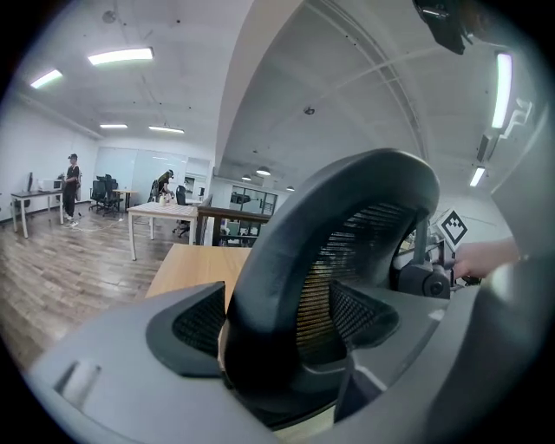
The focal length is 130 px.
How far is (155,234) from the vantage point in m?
2.41

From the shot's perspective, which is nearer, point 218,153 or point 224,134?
point 224,134

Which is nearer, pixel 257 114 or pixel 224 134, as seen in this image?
pixel 224 134

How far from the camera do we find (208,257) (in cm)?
76.2

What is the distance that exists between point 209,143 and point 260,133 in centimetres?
236.4

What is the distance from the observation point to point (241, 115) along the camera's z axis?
2922mm

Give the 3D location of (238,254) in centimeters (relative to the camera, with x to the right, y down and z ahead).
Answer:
(-27.7, 24.7, 90.3)

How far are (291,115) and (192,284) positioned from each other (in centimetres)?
374.5

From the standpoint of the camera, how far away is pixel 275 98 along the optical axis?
222.9 cm

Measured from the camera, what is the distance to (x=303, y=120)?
289.6 cm

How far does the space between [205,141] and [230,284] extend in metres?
5.79

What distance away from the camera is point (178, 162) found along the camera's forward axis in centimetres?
418.3

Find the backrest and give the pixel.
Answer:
(347, 226)

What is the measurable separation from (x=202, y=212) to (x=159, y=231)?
2.86 meters

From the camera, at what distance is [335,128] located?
2.94 metres

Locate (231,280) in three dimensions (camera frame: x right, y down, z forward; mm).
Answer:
(-229, 299, 595)

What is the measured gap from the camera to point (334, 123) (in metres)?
2.75

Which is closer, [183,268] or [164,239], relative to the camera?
[183,268]
